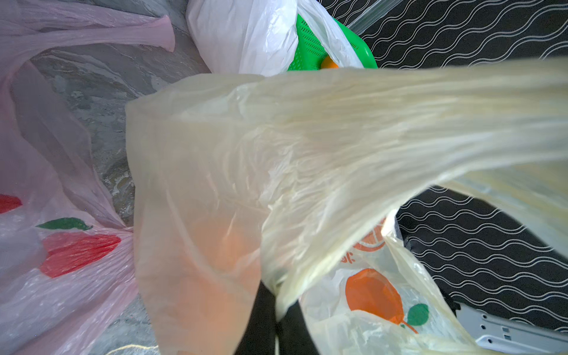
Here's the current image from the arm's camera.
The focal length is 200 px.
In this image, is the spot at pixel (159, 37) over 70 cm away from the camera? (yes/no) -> no
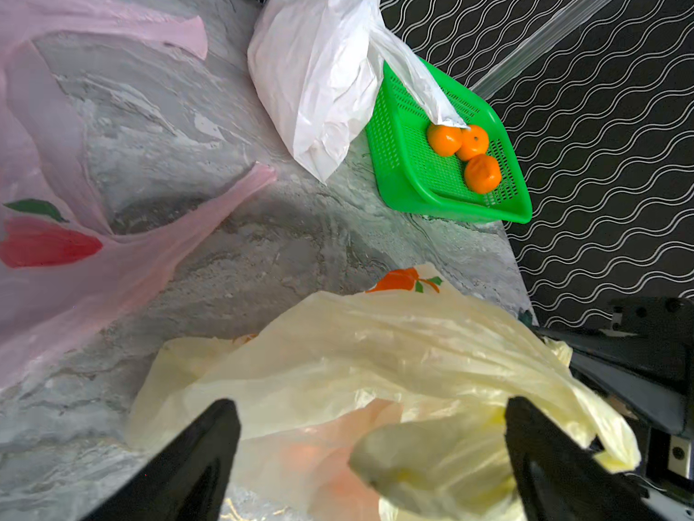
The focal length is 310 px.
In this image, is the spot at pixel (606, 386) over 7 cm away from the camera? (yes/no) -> yes
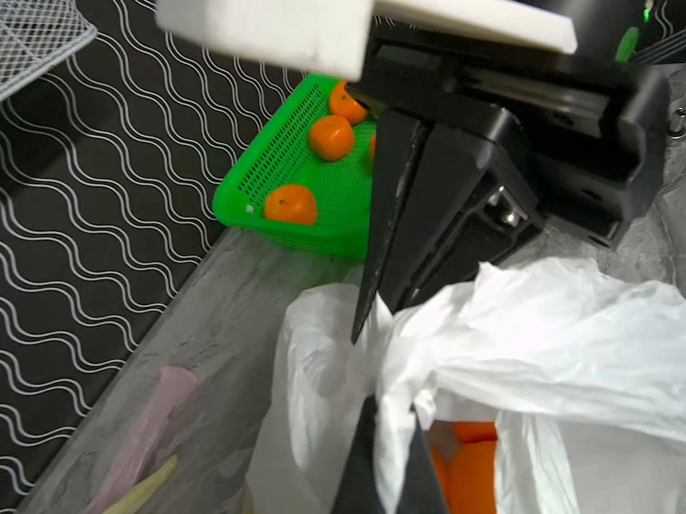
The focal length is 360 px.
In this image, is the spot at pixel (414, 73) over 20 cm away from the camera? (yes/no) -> no
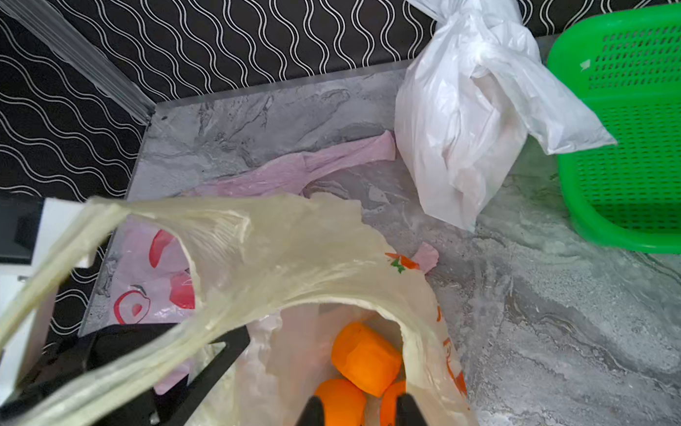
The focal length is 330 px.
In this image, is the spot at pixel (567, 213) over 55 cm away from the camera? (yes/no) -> no
